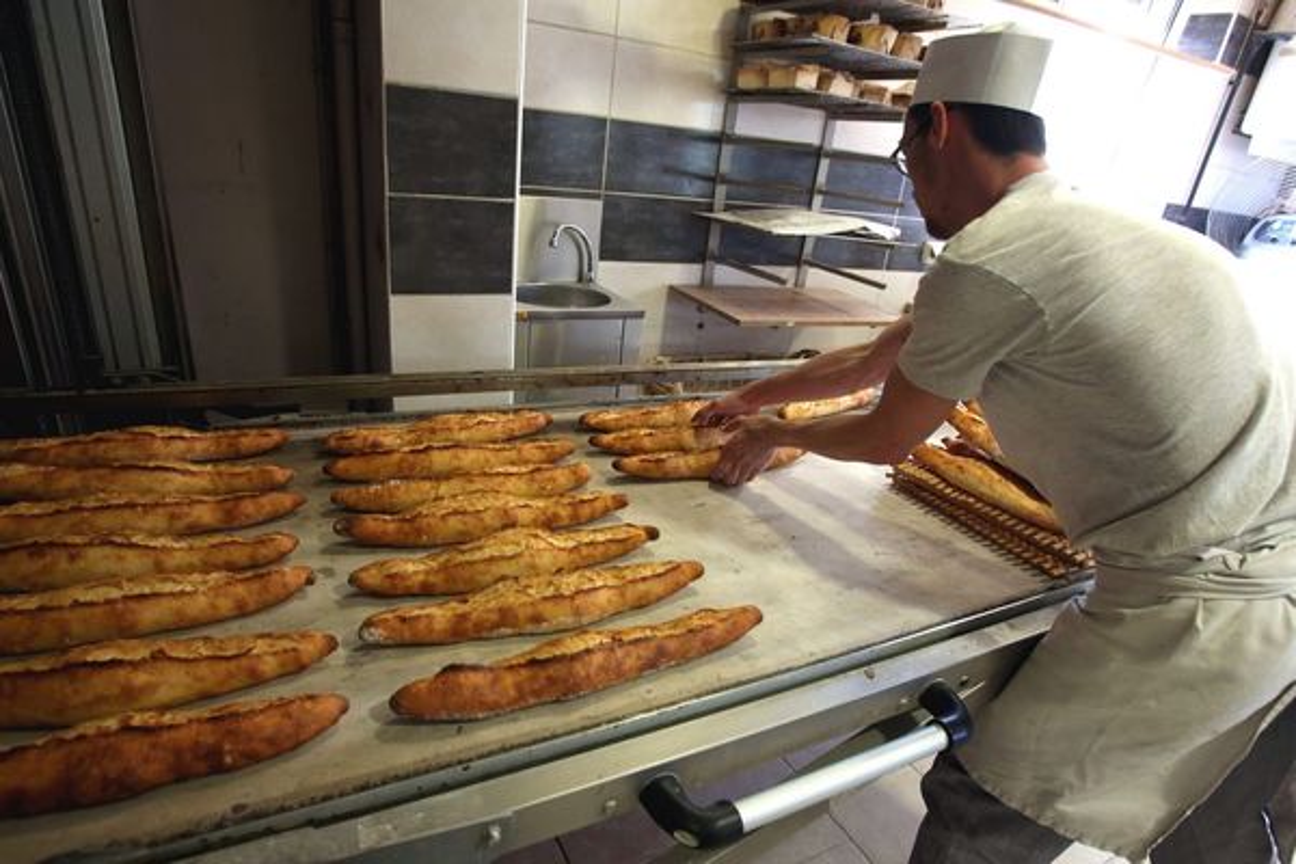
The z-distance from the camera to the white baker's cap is 1.4 m.
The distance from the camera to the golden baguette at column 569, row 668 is 1.0 m.
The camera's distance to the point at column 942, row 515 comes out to 1.7 m.
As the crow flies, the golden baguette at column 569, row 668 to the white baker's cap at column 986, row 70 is 1.2 m.
